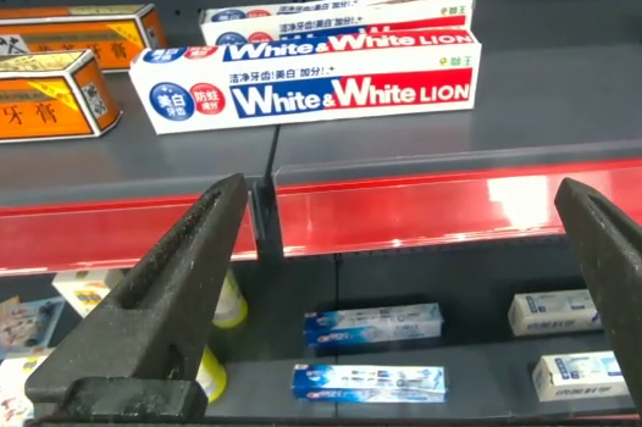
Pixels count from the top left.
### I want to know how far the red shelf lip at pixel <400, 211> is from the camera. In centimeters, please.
22.6 cm

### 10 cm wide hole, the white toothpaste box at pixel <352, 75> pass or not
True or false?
true

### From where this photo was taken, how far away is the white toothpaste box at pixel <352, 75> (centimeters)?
24.6 cm

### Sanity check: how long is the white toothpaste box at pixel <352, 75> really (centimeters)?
20.9 cm

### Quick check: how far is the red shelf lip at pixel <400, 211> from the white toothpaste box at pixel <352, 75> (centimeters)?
9.1 cm

